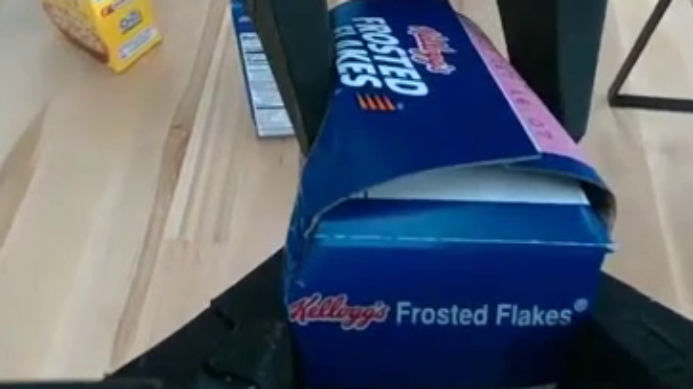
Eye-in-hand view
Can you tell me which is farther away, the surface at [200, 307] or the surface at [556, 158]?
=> the surface at [200, 307]
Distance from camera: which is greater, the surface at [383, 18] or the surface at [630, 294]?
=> the surface at [383, 18]
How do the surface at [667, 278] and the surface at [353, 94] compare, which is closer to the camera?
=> the surface at [353, 94]
